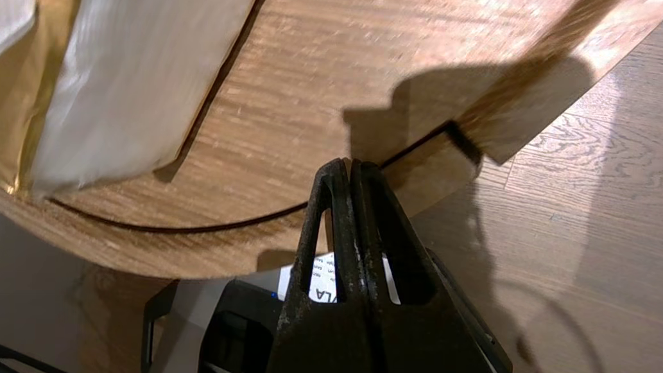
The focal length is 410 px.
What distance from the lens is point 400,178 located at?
0.129 m

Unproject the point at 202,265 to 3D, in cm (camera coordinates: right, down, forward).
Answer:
(-5.1, 3.1, 16.0)

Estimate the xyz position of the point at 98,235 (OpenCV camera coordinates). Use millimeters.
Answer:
(-101, 21, 172)

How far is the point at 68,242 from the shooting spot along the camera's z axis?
0.575 feet

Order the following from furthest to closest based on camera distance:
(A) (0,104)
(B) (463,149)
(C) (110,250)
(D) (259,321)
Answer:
1. (D) (259,321)
2. (C) (110,250)
3. (B) (463,149)
4. (A) (0,104)

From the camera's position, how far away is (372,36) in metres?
0.130

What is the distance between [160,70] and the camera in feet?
0.395

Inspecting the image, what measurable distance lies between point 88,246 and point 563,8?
0.629 feet

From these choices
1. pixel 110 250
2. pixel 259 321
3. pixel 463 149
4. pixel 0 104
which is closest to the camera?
pixel 0 104

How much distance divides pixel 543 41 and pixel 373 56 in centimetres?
4.7

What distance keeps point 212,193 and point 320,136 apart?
0.048 meters

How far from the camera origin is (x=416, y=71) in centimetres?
12.7

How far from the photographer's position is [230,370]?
604 mm

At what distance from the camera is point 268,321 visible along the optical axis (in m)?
0.575

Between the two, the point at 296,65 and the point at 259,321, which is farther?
the point at 259,321

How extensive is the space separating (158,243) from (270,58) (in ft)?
0.286

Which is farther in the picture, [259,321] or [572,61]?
[259,321]

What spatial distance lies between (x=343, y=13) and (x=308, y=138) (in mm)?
41

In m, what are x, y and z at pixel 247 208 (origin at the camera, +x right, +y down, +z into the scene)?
(-0.031, 0.008, 0.151)

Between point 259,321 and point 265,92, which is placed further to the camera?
point 259,321

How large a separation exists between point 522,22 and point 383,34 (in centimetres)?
3.8

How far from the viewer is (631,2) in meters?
0.105

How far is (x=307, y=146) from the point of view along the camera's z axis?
0.462 ft
